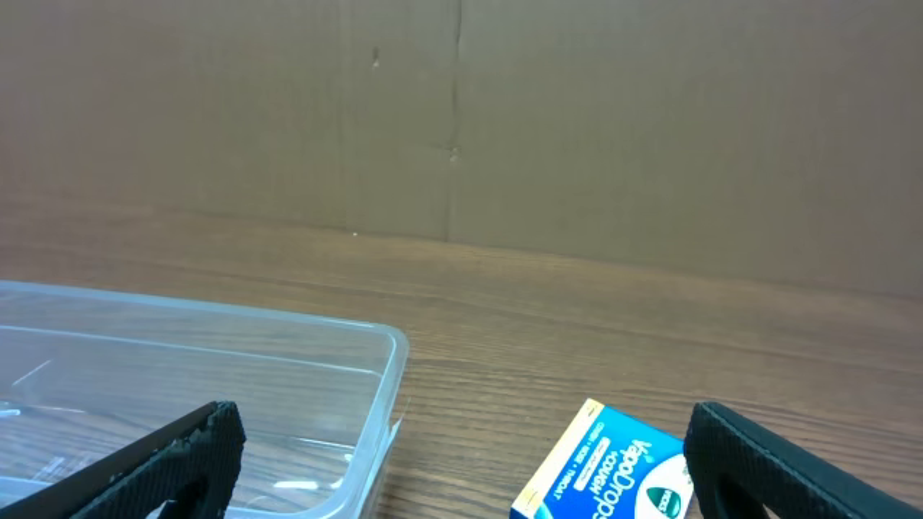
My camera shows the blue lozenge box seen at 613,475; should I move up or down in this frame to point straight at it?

Down.

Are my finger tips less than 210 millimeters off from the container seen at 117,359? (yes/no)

No.

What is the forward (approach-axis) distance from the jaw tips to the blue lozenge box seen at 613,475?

About 128 millimeters.

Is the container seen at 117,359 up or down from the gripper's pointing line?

Down.

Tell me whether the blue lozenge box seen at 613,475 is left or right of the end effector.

Right.

